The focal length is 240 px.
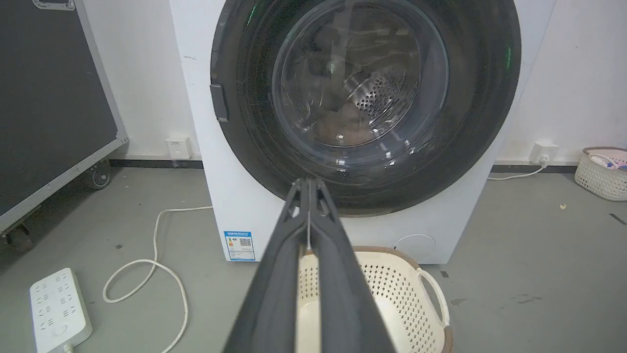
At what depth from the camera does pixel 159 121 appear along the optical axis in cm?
104.3

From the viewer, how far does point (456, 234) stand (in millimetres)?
594

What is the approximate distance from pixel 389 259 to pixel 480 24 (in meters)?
0.47

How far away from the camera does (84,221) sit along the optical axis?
2.722 feet

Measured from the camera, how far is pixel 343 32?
0.40 meters

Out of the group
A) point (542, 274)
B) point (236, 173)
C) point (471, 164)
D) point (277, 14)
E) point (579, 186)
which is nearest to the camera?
point (277, 14)

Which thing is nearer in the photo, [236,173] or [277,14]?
[277,14]

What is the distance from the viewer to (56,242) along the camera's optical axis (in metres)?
0.74

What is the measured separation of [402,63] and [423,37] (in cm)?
5.2

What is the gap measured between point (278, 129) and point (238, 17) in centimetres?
19.2

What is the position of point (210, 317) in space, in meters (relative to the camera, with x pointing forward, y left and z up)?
(0.553, 0.239, -0.345)

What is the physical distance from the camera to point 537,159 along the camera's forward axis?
106.5 centimetres

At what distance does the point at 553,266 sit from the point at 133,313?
1.16 metres

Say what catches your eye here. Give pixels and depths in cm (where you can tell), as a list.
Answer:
- glass (362, 83)
- black wheeled case (48, 98): 70.9 cm

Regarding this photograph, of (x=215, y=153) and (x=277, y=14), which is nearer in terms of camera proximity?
(x=277, y=14)

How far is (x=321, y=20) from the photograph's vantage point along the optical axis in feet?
1.27

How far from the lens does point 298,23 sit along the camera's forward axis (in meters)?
0.39

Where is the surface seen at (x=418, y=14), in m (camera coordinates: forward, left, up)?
(0.366, -0.165, 0.244)
